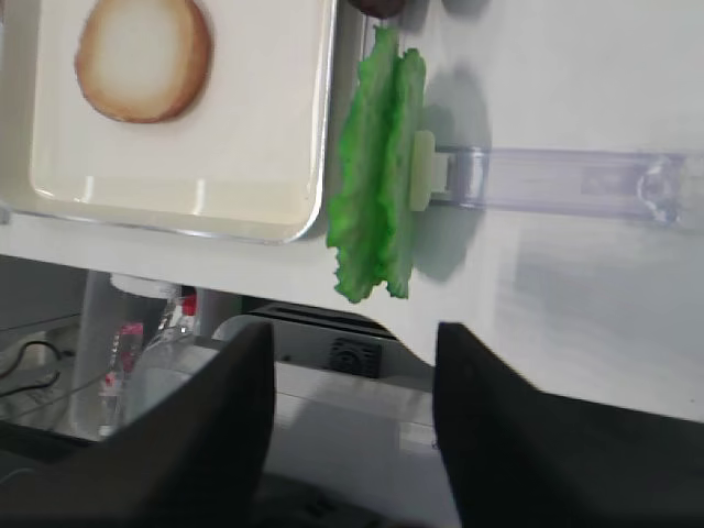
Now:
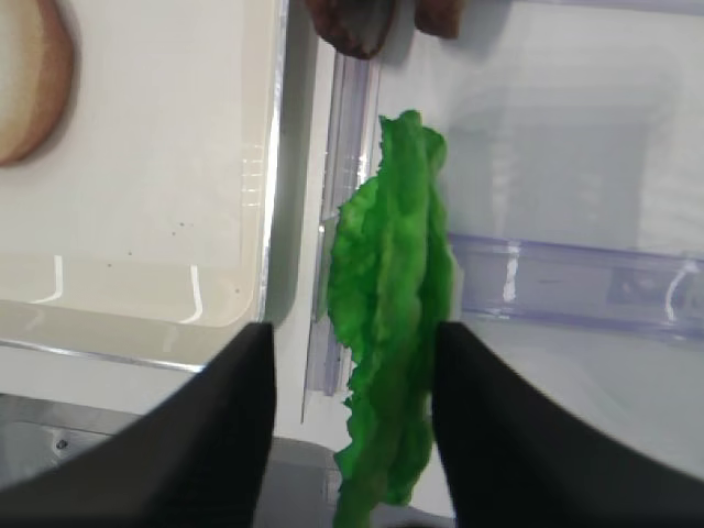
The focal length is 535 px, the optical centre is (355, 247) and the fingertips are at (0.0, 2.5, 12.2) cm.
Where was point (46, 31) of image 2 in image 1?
[194, 27]
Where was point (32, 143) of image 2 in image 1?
[183, 101]
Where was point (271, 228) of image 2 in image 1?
[324, 151]
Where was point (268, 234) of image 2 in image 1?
[323, 156]
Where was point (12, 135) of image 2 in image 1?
[171, 95]
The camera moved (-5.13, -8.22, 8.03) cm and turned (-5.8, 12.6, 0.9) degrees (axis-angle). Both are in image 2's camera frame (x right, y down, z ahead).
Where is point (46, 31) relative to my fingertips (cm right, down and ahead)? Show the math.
In image 1: (194, 27)
Lens distortion: small
Without the rotation = (194, 27) rotated by (5.8, -12.6, -0.9) degrees = (37, -62)
Shift in y = -62 − 31 = -93 px
Pixels from centre = -62 − 247 = -309 px
Depth = (focal length × move down − pixels from centre × move ahead) / shift = (535 × (-8.22) − (-309) × 8.03) / (-93) = (-4397.7 − (-2481.27)) / (-93) = -1916.43 / (-93) = 20.6 cm
Right of the camera ≈ -11.7 cm
Down from the camera ≈ -8.2 cm
From the fingertips = (right, down, depth) − fingertips = (-11.7, -8.2, 20.6) − (0.0, 2.5, 12.2) = (-11.7, -10.7, 8.4) cm
Between the fingers? no
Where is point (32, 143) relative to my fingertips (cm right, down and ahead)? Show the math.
In image 1: (183, 101)
Lens distortion: small
Without the rotation = (183, 101) rotated by (5.8, -12.6, -0.9) degrees = (28, 26)
Shift in y = 26 − 143 = -117 px
Pixels from centre = 26 − 247 = -221 px
Depth = (focal length × move down − pixels from centre × move ahead) / shift = (535 × (-8.22) − (-221) × 8.03) / (-117) = (-4397.7 − (-1774.63)) / (-117) = -2623.07 / (-117) = 22.4 cm
Right of the camera ≈ -13.3 cm
Down from the camera ≈ -4.3 cm
From the fingertips = (right, down, depth) − fingertips = (-13.3, -4.3, 22.4) − (0.0, 2.5, 12.2) = (-13.3, -6.8, 10.2) cm
Between the fingers? no
